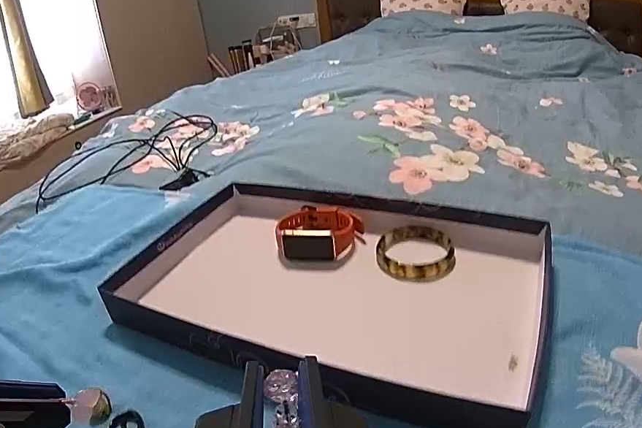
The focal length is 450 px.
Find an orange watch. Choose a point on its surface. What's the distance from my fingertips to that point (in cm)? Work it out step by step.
Where the fingertips would meet: at (281, 388), depth ≈ 12.9 cm
Orange watch: at (321, 235), depth ≈ 34.1 cm
Ahead = object depth - fingertip depth = 34.1 - 12.9 = 21.2 cm
Right of the fingertips ≈ 3.2 cm
Down from the fingertips ≈ -5.9 cm
Straight-line distance = √(ahead² + right² + down²) = √(21.2² + 3.2² + (-5.9)²) = 22.2 cm
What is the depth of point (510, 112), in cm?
84.3
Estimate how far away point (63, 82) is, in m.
2.392
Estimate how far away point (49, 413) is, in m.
0.204
